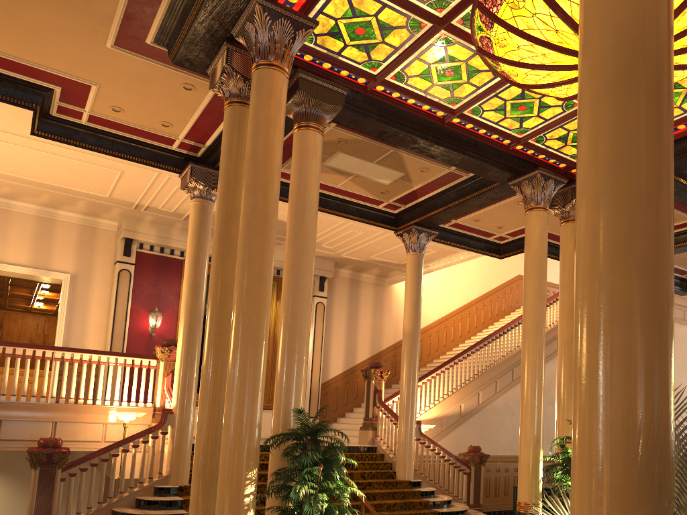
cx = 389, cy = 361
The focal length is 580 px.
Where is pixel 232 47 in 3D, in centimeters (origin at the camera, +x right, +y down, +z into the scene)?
(-170, -331, 613)

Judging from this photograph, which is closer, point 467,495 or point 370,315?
point 467,495

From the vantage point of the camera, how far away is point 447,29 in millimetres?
6161

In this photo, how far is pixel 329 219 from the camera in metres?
12.6

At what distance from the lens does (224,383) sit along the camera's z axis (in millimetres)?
6007

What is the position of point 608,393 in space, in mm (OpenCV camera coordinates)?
(762, 113, 2027)

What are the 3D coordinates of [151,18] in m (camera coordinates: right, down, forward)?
(-2.61, -3.69, 6.27)

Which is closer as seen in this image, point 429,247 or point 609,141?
point 609,141

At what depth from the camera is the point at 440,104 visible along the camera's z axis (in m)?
7.67

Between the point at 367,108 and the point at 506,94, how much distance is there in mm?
1774

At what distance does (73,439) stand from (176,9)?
21.1ft

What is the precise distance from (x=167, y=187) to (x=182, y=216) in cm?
159

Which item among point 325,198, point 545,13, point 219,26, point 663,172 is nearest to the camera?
point 663,172

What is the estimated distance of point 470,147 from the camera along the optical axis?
849 cm

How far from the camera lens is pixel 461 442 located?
13744 millimetres

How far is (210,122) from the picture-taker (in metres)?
8.42

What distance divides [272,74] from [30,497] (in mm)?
6168

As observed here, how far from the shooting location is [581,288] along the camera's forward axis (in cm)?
217

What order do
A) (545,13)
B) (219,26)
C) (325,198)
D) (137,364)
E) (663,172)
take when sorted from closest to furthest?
(663,172) → (545,13) → (219,26) → (137,364) → (325,198)

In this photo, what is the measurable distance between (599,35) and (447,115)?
240 inches

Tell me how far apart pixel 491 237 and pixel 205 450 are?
8.90 metres

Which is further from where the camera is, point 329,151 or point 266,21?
point 329,151

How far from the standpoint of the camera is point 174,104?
7973 mm
